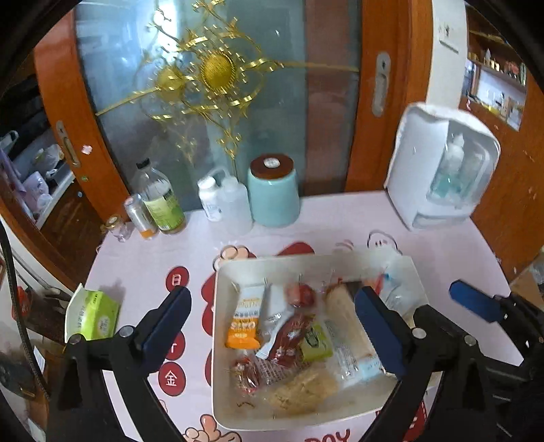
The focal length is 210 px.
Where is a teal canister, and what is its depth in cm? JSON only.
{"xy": [272, 186], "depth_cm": 38.4}
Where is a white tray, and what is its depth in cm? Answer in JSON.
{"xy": [367, 398], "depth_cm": 21.6}
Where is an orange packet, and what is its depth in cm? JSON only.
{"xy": [242, 332], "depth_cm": 26.3}
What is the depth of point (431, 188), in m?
0.33
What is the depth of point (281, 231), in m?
0.46
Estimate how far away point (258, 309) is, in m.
0.29
